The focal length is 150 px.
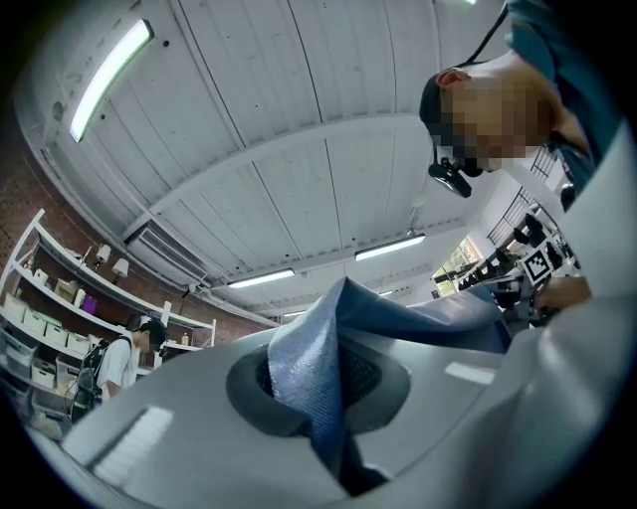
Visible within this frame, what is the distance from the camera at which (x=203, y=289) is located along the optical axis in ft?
8.217

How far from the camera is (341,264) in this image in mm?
3115

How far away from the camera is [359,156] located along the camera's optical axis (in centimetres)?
138.5

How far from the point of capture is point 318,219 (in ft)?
6.664

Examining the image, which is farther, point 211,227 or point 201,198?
point 211,227

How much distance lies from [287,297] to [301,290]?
600 millimetres

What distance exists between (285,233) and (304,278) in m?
1.539

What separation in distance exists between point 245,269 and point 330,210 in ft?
6.615

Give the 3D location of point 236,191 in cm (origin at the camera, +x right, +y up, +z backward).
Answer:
(-90.2, 69.4, -151.7)

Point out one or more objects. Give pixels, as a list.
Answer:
- blue cloth (309, 357)

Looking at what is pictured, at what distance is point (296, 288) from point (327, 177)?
2927 millimetres

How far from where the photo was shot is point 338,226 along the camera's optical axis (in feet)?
7.182

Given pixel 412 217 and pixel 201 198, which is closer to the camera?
pixel 201 198

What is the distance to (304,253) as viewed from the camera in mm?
2616

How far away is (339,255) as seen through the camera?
279.8 centimetres

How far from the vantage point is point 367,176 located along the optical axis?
5.182 ft

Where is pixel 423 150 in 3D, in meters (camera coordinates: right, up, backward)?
(1.228, 1.176, -1.315)

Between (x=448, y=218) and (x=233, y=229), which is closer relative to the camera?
(x=233, y=229)
